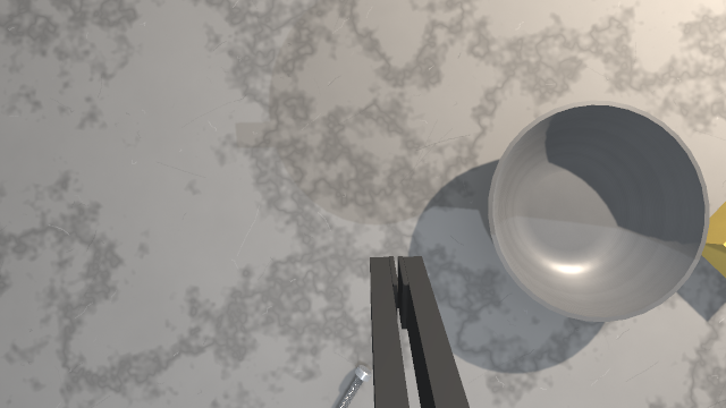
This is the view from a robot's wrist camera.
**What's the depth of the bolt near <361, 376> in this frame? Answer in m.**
I'd estimate 0.244 m.

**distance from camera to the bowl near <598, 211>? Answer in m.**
0.255 m.

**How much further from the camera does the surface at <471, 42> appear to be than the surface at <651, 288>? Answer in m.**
0.035 m behind.

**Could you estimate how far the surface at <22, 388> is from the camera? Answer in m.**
Looks like 0.255 m.

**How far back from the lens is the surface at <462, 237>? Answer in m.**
The surface at <462, 237> sits about 0.259 m away.

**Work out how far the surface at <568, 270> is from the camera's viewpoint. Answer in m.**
Roughly 0.250 m.

